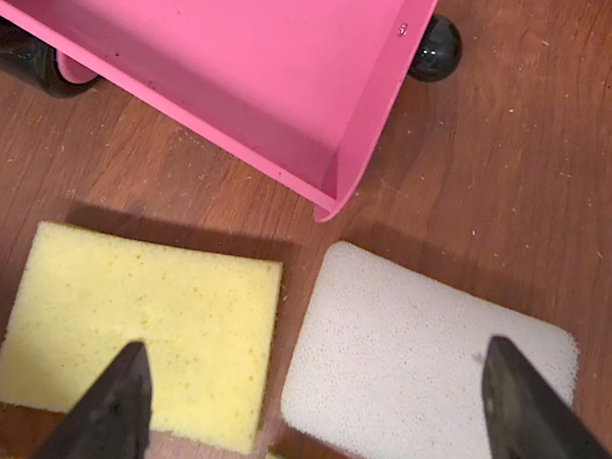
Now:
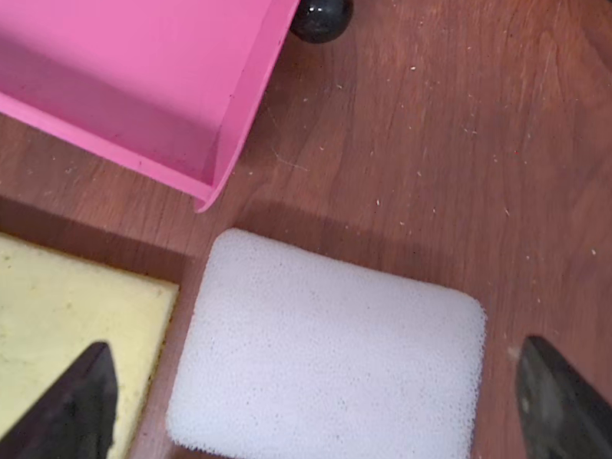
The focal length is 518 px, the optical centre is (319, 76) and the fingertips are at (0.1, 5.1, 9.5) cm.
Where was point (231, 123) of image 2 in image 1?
[349, 146]
